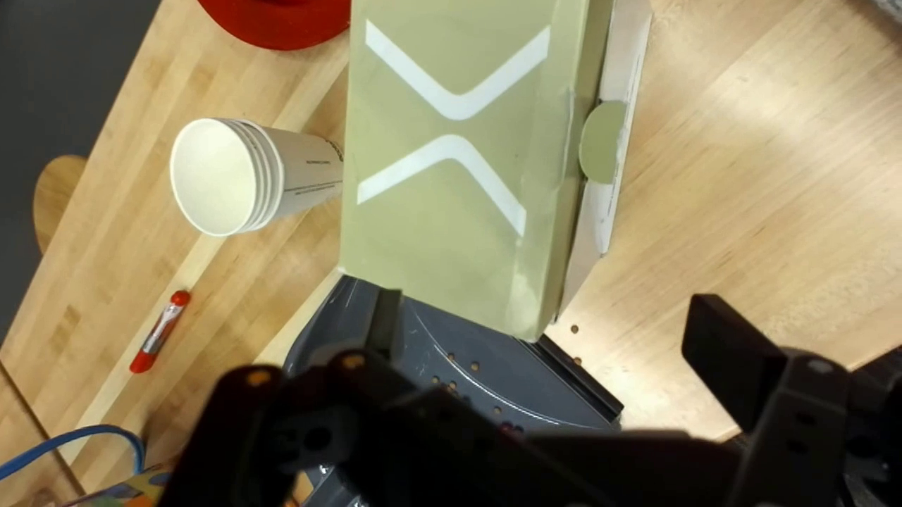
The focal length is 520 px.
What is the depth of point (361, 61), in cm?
23.2
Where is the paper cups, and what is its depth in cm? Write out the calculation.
Location: (268, 177)
Opposite edges: (256, 124), (256, 229)
Size in the image = 229 - 124 = 105 px
Real size ~ 7.2 cm
Depth = focal length * real size / size in the image = 520 * 7.2 / 105 = 35.7 cm
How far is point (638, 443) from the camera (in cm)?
9.3
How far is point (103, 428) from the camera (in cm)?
56.1
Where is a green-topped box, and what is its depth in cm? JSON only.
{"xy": [461, 162], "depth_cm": 21.6}
